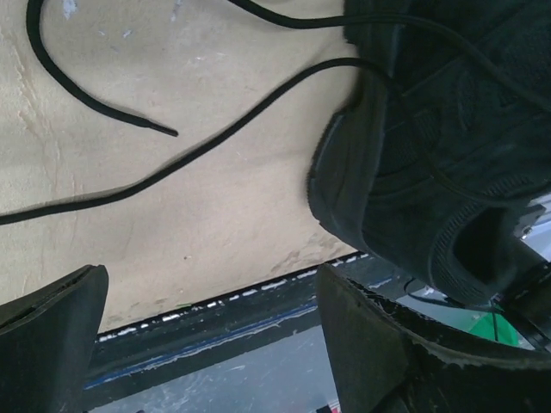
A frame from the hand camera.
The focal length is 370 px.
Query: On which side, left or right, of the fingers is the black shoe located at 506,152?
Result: right
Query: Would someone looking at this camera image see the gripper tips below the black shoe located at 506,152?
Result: yes
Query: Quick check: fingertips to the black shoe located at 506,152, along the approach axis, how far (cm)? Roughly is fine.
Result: 3
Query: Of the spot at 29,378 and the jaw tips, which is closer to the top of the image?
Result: the jaw tips
